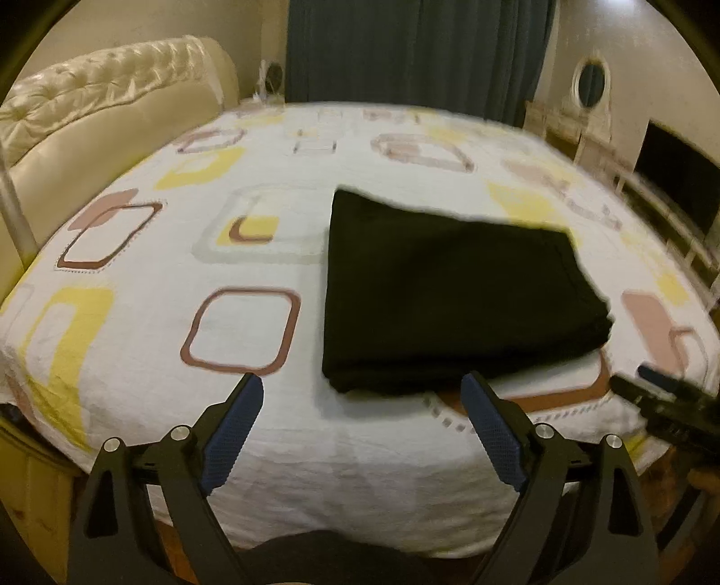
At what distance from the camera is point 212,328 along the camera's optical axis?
9.44 inches

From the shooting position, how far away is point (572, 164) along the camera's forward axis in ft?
3.043

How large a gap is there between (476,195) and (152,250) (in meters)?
0.582

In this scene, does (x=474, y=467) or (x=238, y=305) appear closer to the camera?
(x=474, y=467)

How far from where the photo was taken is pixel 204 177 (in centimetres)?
50.8

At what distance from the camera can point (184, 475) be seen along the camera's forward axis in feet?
0.164

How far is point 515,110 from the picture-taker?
2.274 meters

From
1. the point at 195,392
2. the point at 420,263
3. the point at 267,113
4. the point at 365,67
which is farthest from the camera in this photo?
the point at 365,67

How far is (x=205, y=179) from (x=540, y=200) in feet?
2.501

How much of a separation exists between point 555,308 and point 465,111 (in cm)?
318.8

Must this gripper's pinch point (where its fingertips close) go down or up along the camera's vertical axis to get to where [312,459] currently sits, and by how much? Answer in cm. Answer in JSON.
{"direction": "down", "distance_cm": 7.8}

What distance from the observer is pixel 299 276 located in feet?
0.970

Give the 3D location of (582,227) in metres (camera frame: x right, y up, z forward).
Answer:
(0.492, 0.165, 0.457)

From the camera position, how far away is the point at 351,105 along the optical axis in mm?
1228

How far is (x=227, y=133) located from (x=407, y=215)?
0.916m

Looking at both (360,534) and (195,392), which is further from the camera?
(195,392)

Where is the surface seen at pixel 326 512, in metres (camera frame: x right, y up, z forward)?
(-0.026, -0.150, 0.153)

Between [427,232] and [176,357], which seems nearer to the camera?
[176,357]

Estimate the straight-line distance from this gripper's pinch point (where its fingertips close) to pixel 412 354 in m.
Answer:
0.066

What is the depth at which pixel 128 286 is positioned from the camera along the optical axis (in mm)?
271

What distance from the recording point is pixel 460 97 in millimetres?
2286

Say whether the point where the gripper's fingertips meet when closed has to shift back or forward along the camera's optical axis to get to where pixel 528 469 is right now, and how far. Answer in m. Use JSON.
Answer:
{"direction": "back", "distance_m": 0.073}

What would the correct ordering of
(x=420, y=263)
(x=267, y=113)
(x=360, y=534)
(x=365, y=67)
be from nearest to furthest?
(x=360, y=534)
(x=420, y=263)
(x=267, y=113)
(x=365, y=67)

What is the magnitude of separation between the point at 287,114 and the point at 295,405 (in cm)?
127.2

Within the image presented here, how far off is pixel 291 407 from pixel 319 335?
2.81 inches

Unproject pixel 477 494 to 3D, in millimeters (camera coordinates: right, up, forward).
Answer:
(85, -144, 156)

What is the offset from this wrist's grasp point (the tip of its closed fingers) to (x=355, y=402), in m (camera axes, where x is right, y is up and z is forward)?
(-0.006, -0.043, 0.073)
